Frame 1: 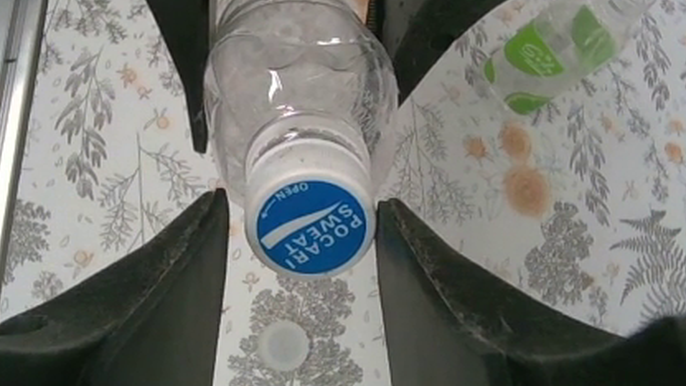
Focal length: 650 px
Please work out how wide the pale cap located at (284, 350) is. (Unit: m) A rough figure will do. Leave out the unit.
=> 0.03
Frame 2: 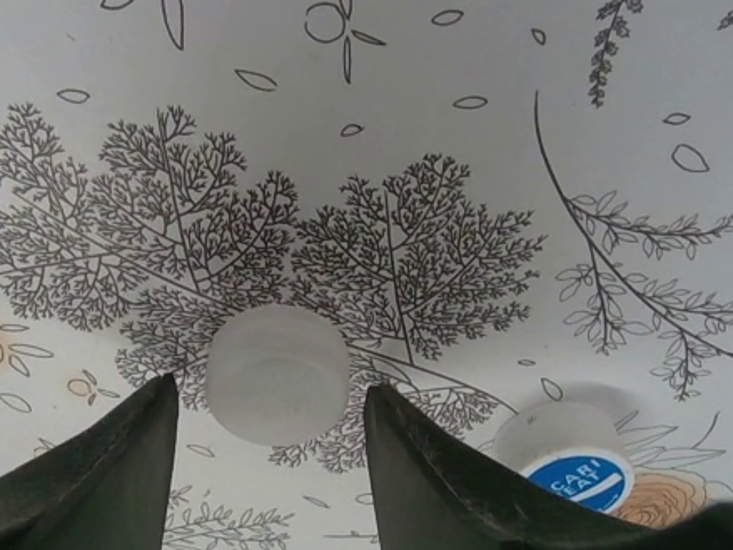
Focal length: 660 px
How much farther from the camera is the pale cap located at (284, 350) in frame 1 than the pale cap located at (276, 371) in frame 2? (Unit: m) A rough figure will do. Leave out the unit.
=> 0.28
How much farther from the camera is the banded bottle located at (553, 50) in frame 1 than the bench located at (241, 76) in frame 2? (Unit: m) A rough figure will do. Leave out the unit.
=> 0.34
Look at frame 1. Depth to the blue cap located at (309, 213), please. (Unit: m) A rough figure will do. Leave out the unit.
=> 0.14
